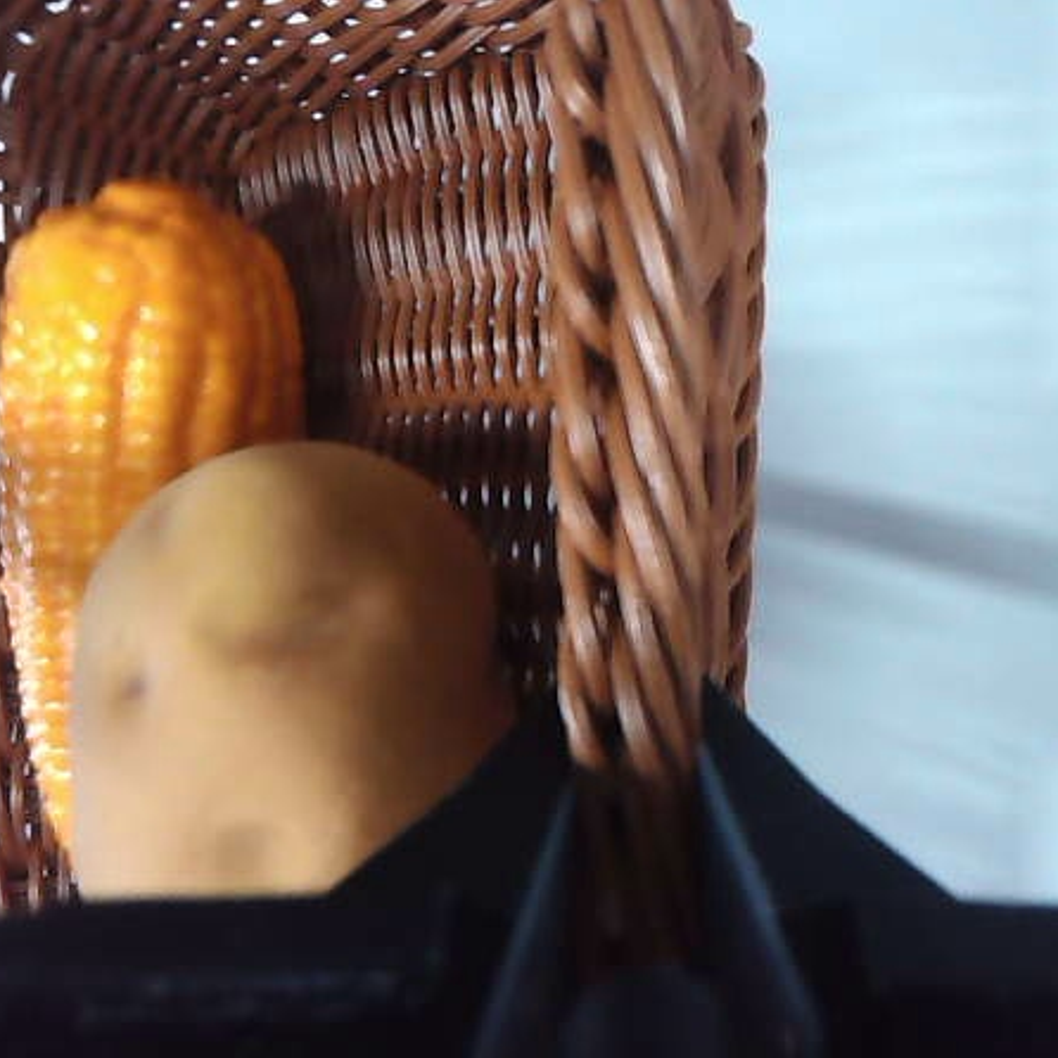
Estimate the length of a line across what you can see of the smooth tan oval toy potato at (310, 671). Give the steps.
Real span ≈ 6.0 cm
Endpoints: (74, 671), (499, 671)
Span in the image = 499 - 74 = 425 px
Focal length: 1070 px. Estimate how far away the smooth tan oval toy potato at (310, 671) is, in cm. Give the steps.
Depth = focal length * real span / span in the image = 1070 * 6.0 / 425 = 15.1 cm
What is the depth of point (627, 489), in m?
0.105
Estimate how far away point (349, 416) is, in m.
0.218
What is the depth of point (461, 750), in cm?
15.0
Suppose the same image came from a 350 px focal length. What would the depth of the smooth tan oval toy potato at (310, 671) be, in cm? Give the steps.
Depth = focal length * real span / span in the image = 350 * 6.0 / 425 = 4.9 cm
